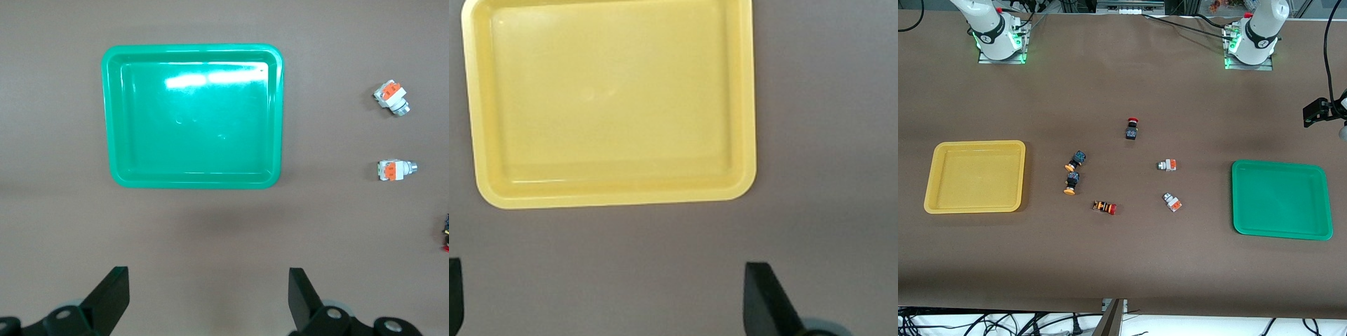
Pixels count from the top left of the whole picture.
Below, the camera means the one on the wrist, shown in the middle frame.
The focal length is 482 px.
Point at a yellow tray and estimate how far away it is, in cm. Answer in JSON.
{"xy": [609, 90], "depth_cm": 58.6}
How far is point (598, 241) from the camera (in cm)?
60.8
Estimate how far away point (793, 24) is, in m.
0.570
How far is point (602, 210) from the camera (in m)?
0.603
